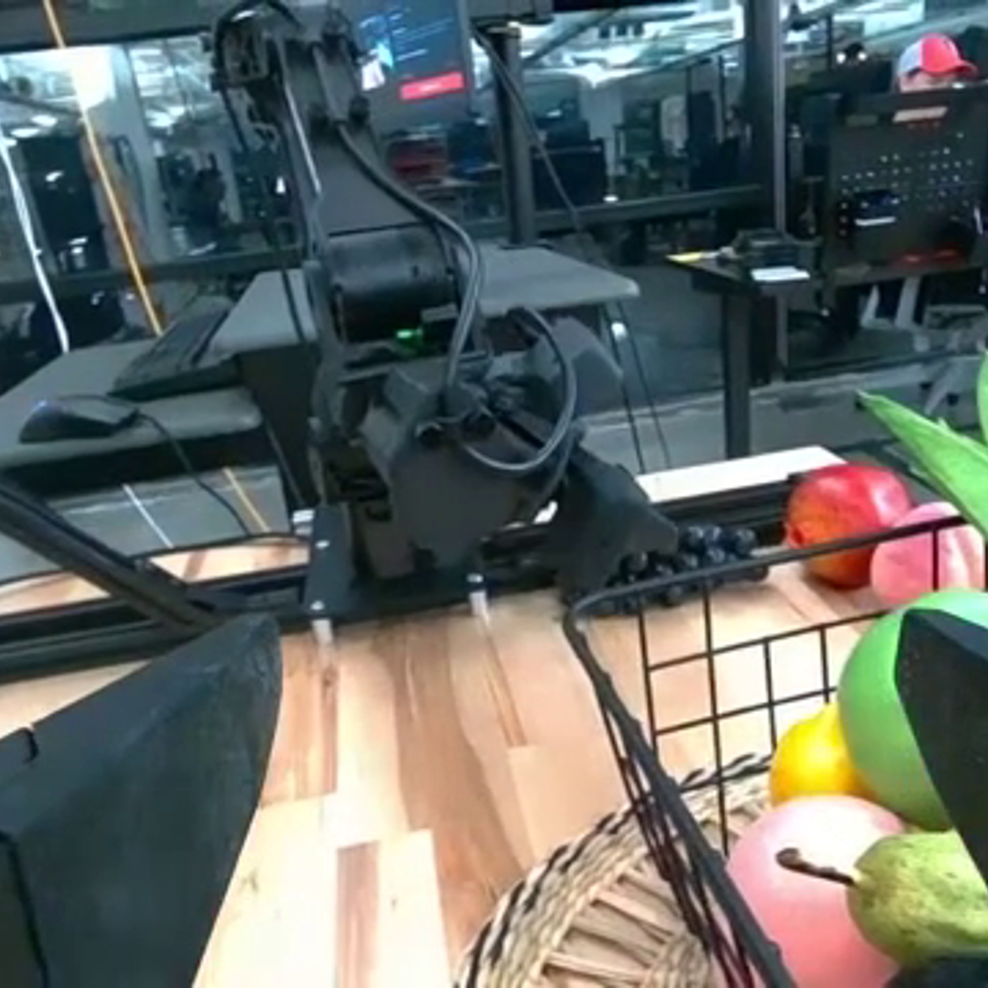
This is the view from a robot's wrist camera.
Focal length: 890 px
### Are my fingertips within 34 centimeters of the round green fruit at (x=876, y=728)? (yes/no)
Yes.

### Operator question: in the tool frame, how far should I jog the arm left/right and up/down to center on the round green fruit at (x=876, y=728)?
10.1 centimeters right, 11.1 centimeters down.

